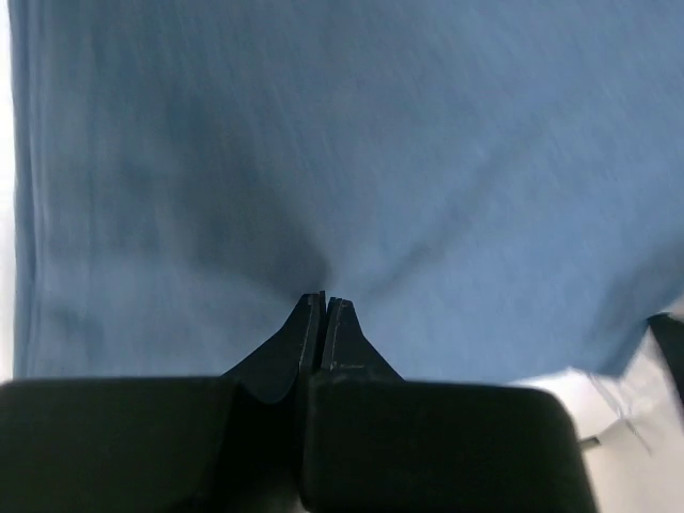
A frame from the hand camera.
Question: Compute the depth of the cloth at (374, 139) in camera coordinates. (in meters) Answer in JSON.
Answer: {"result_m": 0.140}

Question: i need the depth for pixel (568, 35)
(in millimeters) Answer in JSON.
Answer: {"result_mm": 145}

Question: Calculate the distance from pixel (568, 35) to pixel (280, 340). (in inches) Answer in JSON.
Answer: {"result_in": 5.6}

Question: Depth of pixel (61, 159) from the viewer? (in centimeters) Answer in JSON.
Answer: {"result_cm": 10.4}

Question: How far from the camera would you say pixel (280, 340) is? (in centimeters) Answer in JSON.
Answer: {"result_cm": 10.2}

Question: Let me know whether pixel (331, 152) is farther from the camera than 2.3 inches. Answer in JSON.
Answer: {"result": true}

